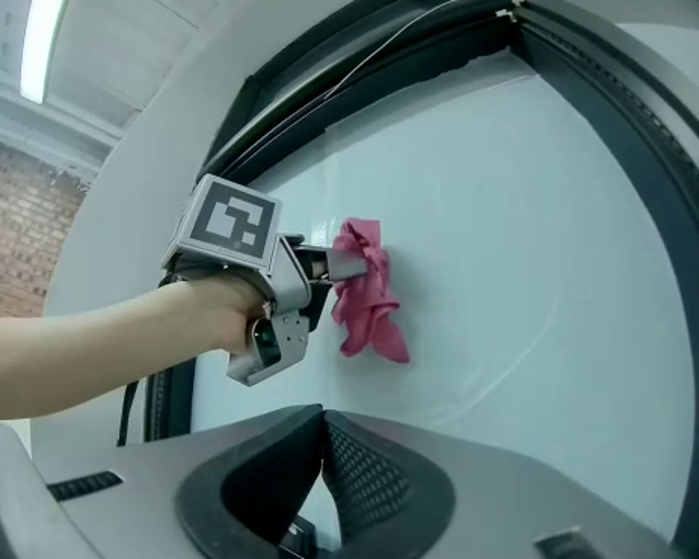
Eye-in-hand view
**Question:** Point to the cloth.
**Answer:** (369,310)

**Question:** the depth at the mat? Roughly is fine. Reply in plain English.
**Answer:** I can't find the mat in this picture.

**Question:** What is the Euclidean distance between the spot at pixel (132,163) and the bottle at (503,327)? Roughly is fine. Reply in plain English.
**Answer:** I can't spot any bottle.

